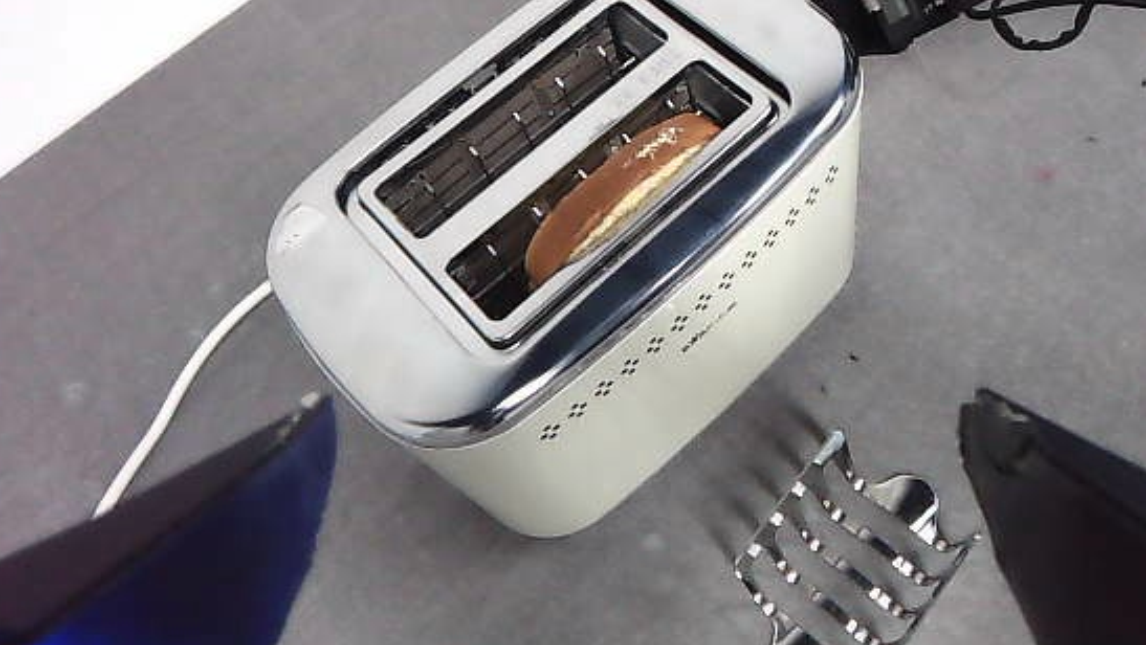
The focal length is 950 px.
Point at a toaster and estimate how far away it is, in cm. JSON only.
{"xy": [545, 398], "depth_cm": 34.8}
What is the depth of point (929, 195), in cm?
55.5
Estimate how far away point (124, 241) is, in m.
0.647
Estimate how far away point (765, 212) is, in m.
0.374
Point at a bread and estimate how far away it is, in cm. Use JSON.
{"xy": [606, 199], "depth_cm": 37.4}
